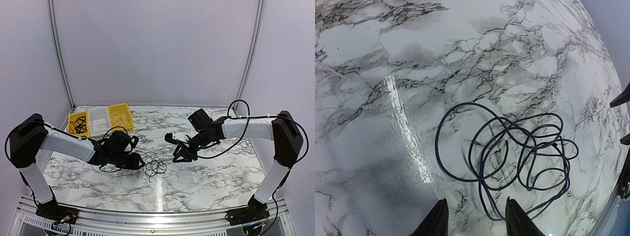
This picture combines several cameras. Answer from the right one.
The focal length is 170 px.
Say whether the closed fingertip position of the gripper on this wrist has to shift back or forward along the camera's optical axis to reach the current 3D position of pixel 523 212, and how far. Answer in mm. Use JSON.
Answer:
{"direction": "back", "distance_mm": 20}

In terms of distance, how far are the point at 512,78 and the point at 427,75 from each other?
8.5 centimetres

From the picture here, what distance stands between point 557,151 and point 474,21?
0.172 m

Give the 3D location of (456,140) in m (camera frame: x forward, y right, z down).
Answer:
(0.125, -0.014, 0.014)

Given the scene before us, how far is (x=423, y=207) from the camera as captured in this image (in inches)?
4.14

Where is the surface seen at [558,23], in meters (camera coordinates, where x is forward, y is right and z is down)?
(0.247, 0.156, -0.184)

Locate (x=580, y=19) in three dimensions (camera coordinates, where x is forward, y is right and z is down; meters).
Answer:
(0.325, 0.280, -0.271)

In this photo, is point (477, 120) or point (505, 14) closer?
point (477, 120)

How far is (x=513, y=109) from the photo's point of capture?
6.11 inches

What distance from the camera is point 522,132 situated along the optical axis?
156 mm

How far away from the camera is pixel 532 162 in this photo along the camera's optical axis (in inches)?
6.16

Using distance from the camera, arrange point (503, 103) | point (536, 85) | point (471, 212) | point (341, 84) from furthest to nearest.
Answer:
point (536, 85) → point (503, 103) → point (471, 212) → point (341, 84)

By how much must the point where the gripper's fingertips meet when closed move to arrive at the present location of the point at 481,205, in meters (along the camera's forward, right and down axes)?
(0.032, 0.004, 0.016)

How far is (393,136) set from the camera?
4.13 inches

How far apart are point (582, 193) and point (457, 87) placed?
22.7cm

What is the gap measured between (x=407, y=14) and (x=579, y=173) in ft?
0.920

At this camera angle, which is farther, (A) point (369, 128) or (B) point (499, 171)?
(B) point (499, 171)

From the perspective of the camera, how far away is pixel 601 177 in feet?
0.767

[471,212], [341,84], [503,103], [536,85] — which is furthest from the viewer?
[536,85]

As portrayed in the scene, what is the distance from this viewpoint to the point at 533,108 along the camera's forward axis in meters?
0.168

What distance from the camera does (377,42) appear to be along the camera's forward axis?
10.7 centimetres

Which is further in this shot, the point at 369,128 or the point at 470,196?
the point at 470,196

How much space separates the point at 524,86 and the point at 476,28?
0.079 meters

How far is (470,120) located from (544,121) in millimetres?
89

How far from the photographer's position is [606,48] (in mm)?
400

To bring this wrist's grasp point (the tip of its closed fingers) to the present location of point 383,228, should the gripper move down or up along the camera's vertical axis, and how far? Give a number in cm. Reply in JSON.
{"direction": "down", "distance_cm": 2.3}

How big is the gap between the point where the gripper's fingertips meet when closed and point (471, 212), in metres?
0.035
